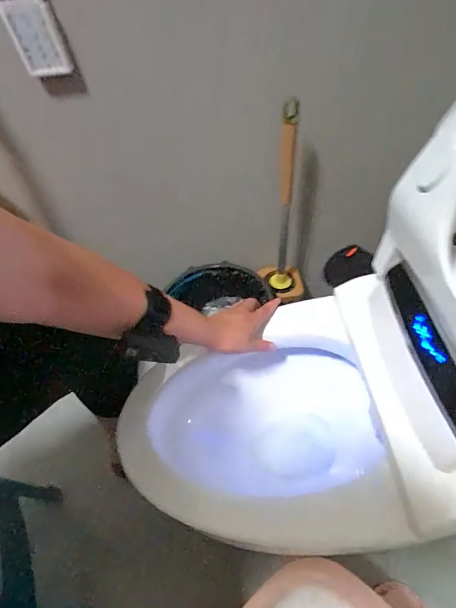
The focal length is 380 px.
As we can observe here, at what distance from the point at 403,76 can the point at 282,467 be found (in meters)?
0.598

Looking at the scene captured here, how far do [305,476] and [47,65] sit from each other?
2.487 ft

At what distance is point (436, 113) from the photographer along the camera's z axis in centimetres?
53.3

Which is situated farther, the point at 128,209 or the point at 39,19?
the point at 128,209

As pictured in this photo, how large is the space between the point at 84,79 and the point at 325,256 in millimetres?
585

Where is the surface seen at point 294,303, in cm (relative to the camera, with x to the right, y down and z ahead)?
(12.4, 0.3, 68.8)

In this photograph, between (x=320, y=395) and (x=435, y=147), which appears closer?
(x=435, y=147)

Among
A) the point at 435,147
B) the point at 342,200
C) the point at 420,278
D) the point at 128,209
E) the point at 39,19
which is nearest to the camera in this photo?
the point at 435,147

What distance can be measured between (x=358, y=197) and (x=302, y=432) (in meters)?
0.471

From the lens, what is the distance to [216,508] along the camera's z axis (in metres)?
0.487

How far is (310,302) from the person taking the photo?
2.252 ft

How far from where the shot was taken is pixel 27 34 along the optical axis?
603 mm

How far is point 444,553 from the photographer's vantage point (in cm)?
64.0

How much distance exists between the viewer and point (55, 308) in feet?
1.405

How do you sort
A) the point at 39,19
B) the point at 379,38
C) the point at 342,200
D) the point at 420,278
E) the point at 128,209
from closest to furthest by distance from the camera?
the point at 379,38 < the point at 420,278 < the point at 39,19 < the point at 342,200 < the point at 128,209

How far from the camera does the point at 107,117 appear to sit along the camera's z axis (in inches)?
29.18

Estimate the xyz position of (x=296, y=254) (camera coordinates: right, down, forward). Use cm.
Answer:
(18.0, -11.9, 97.4)

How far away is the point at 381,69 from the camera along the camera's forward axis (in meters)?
0.420

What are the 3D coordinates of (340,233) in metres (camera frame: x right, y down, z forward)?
(0.263, -0.155, 0.871)

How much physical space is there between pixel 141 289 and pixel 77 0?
37.1 centimetres

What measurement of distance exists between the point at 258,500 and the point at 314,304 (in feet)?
1.151

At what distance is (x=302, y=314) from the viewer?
685mm

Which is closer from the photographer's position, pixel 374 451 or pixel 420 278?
pixel 420 278
